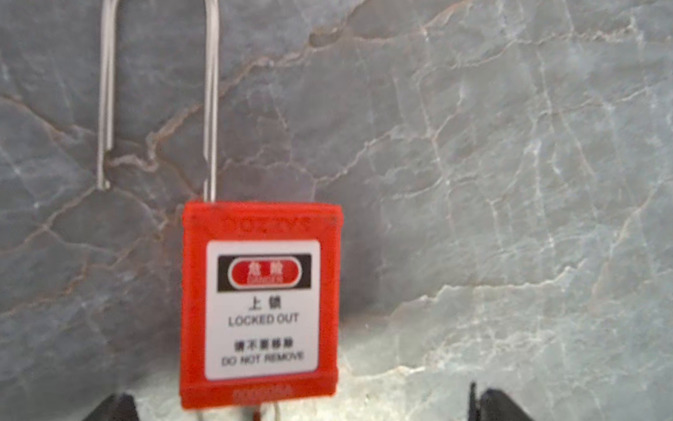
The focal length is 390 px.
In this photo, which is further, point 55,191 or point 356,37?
point 356,37

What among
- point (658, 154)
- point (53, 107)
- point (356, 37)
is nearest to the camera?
point (53, 107)

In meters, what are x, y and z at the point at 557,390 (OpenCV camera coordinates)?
(0.078, 0.060, 0.155)

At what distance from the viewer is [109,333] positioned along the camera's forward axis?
10.2 centimetres

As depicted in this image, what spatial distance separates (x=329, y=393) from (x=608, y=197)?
0.123 metres

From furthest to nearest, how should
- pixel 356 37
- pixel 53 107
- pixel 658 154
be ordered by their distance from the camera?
1. pixel 658 154
2. pixel 356 37
3. pixel 53 107

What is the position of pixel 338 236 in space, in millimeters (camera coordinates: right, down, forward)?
(0, 6, 99)

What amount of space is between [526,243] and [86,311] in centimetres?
13.9

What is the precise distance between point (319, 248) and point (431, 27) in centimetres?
7.6

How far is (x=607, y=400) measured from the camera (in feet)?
0.536

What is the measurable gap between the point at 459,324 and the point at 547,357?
3.9 cm

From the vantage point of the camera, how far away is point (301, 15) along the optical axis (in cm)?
11.1

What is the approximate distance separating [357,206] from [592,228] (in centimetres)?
9.1

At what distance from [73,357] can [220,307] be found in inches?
1.82

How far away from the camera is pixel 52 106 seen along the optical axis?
9.2 cm

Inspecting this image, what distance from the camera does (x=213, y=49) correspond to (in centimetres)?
10.4

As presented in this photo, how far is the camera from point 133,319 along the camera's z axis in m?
0.104

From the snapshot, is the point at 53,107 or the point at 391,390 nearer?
the point at 53,107

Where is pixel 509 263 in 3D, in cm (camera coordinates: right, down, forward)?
(5.8, 1.6, 14.3)

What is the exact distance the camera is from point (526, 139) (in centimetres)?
14.1

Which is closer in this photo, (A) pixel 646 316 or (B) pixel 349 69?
(B) pixel 349 69

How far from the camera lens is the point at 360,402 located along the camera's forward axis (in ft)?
0.422

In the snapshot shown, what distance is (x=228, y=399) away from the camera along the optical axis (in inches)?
3.65
